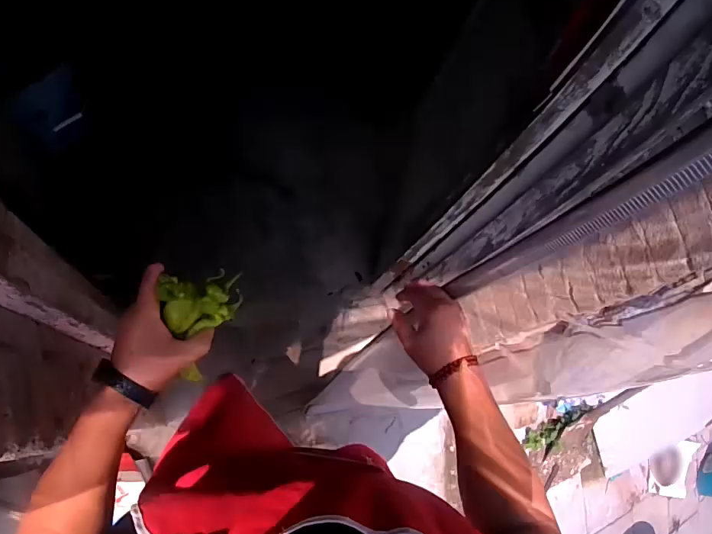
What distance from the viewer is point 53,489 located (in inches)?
11.80

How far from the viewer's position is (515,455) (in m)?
0.435

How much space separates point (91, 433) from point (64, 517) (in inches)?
3.20

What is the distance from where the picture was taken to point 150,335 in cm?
39.0

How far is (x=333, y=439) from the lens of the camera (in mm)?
1339

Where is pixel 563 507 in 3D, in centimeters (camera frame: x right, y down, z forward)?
(85.5, 88.9, 151.3)

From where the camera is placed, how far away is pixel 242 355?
1267mm

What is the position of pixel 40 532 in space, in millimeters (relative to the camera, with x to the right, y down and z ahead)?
(-242, 217, 266)

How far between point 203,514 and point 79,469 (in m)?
0.154

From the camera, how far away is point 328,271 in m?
1.406

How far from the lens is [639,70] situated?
1.440 ft

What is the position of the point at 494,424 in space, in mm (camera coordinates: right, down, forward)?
(152, 161, 460)

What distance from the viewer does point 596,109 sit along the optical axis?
0.532 metres

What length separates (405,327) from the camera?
0.549 metres
